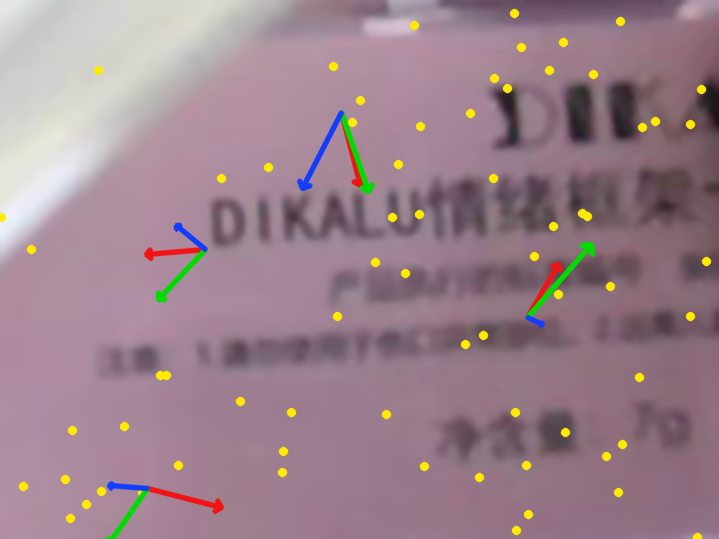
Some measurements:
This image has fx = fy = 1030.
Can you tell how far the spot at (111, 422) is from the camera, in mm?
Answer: around 84 millimeters
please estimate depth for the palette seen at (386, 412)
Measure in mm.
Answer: around 84 millimeters
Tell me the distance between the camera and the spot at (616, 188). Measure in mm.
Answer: around 88 millimeters
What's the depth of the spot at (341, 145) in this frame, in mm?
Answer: around 88 millimeters
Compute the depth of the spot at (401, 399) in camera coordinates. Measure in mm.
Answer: around 85 millimeters
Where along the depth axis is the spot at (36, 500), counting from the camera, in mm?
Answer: around 83 millimeters
